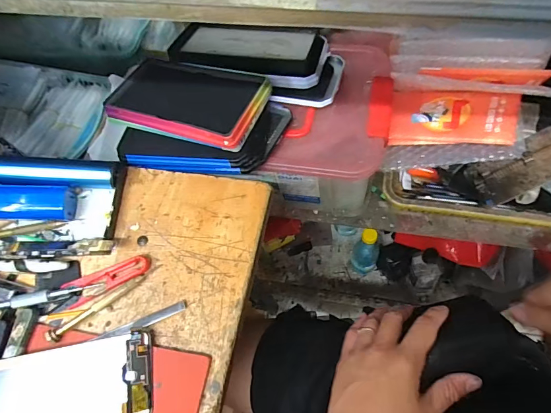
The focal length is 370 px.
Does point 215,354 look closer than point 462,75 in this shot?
Yes

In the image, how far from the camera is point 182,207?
39.6cm

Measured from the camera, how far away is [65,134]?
576mm

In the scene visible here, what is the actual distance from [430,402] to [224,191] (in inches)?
11.12

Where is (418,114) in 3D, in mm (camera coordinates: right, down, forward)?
(191, -123, 484)

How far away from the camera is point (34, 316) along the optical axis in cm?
35.8

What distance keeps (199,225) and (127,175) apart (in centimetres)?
11.1

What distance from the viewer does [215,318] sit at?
343mm

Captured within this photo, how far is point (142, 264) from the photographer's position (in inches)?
14.50

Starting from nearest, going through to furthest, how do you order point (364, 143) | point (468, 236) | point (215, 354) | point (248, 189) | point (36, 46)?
point (215, 354) → point (248, 189) → point (364, 143) → point (468, 236) → point (36, 46)

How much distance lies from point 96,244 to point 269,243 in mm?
559

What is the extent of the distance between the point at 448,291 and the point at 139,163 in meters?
0.770

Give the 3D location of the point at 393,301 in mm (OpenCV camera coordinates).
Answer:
(288, 230, 882)

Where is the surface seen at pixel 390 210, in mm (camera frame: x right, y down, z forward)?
(176, 6, 551)

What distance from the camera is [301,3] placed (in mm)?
200

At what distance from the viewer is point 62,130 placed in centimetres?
57.6

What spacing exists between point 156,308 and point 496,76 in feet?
1.583

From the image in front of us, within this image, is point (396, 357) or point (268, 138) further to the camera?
point (268, 138)

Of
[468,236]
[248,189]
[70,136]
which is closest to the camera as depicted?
[248,189]

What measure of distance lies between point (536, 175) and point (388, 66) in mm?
225

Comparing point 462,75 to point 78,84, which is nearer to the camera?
point 462,75

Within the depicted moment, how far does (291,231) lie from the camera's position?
92.2 centimetres

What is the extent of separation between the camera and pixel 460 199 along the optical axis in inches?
18.52
